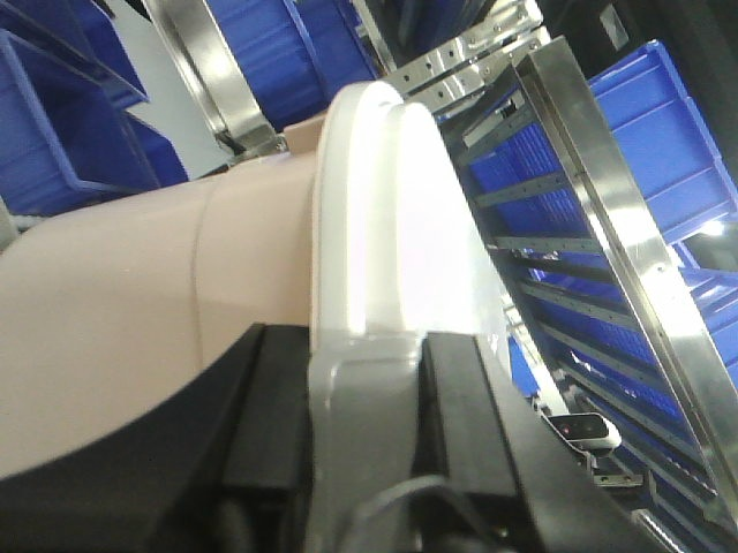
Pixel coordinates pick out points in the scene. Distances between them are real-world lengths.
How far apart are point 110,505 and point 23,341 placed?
13.7cm

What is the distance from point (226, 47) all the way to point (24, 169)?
421 millimetres

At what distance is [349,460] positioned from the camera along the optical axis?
0.086 meters

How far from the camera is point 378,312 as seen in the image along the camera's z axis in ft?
0.341

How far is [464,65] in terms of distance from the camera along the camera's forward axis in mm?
1075

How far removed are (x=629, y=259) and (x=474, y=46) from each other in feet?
1.555

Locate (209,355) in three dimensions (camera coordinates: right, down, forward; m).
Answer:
(-0.039, 0.028, 0.152)

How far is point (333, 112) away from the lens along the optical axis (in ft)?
0.442

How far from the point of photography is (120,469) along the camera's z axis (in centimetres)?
6.7

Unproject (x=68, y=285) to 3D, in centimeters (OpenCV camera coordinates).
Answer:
(-8.7, 1.0, 17.5)

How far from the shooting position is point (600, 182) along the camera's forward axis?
0.905 m

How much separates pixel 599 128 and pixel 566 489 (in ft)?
3.003

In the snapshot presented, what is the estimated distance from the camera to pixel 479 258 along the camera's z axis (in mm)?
205

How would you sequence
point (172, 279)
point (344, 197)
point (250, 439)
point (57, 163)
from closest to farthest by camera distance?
point (250, 439) < point (344, 197) < point (172, 279) < point (57, 163)

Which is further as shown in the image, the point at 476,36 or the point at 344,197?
the point at 476,36

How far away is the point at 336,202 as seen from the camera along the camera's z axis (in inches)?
4.51

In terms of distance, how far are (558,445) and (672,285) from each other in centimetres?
99.2

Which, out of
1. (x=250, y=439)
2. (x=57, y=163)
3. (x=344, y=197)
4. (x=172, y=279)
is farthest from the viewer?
(x=57, y=163)

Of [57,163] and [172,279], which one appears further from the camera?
[57,163]

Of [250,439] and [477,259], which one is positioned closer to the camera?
[250,439]

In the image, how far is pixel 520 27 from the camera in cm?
104.9

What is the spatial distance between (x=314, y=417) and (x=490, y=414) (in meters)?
0.027

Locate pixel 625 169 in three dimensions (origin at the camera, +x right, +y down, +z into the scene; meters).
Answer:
(0.421, -0.127, 0.896)
